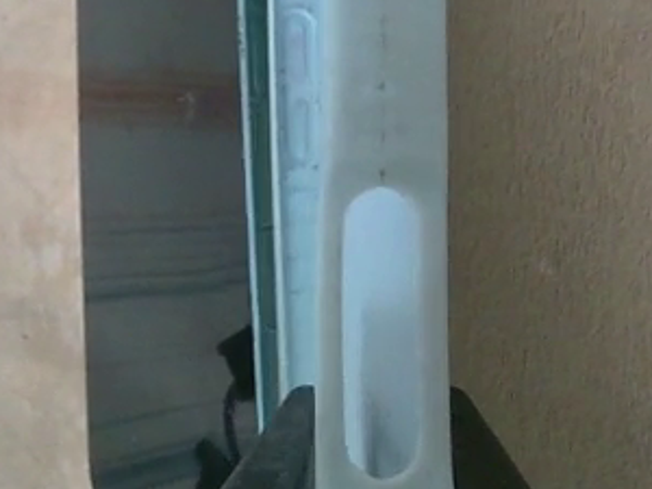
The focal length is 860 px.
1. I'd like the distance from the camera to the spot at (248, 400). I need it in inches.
Measured from the camera, the spot at (248, 400) is 6.0in away.
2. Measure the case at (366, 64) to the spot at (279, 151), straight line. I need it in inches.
A string stretched from the case at (366, 64) to the spot at (279, 151) would measure 2.5in.
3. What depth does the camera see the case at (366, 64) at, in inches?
The depth at the case at (366, 64) is 2.7in.
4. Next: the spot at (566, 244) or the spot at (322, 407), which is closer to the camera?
Comparing how far the spot at (566, 244) and the spot at (322, 407) are from the camera, the nearer is the spot at (322, 407).
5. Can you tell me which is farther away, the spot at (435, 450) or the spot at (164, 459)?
When the spot at (435, 450) and the spot at (164, 459) are compared by camera distance, the farther is the spot at (164, 459).
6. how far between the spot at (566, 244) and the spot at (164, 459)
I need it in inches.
In the real scene, the spot at (566, 244) and the spot at (164, 459) are separated by 3.9in, point to point.
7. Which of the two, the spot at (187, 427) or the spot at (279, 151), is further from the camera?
From the camera's viewpoint, the farther of the spot at (187, 427) and the spot at (279, 151) is the spot at (187, 427).
